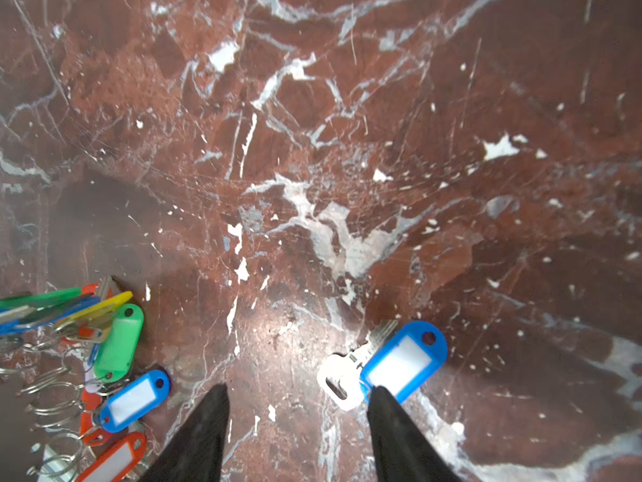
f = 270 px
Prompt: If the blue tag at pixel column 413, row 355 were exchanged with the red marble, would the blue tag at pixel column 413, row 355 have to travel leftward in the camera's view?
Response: Yes.

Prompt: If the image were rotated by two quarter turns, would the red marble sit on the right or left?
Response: Right.

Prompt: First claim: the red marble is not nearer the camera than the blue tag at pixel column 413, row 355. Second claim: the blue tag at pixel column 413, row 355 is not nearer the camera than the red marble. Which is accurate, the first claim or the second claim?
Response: The first claim.

